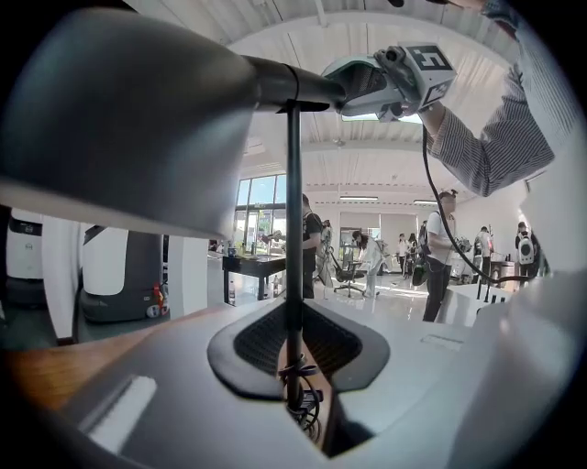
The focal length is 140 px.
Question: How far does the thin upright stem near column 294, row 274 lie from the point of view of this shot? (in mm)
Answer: approx. 97 mm

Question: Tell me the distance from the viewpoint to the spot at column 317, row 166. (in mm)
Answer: approx. 3006 mm

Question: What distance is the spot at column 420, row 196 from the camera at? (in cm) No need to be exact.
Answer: approx. 328 cm

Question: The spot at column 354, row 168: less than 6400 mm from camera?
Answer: yes

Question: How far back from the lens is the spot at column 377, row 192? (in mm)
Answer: approx. 3545 mm

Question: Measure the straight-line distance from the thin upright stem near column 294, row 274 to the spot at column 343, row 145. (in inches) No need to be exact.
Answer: approx. 88 in

